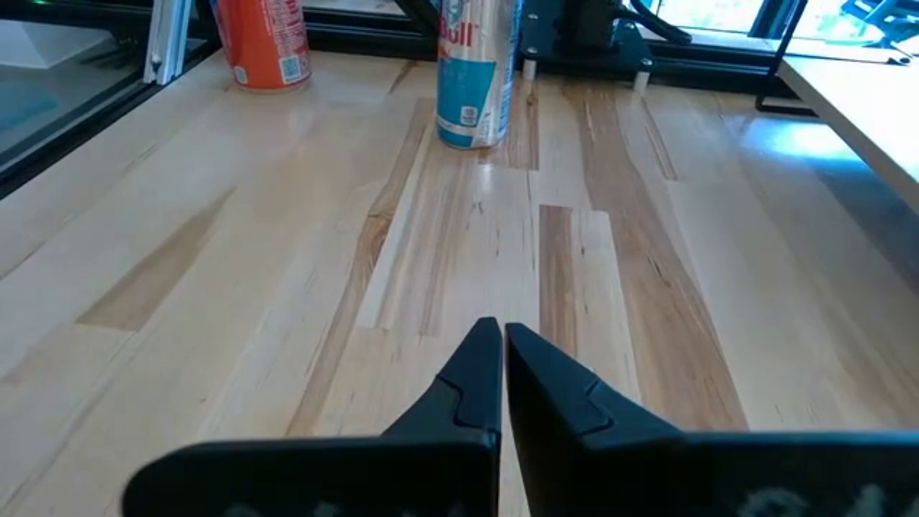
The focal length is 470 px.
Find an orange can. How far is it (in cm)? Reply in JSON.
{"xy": [260, 23], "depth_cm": 34.8}
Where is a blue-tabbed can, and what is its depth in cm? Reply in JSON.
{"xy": [480, 22], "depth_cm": 28.1}
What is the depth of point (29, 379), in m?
0.189
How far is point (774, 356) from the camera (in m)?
0.221
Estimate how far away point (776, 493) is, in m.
0.036
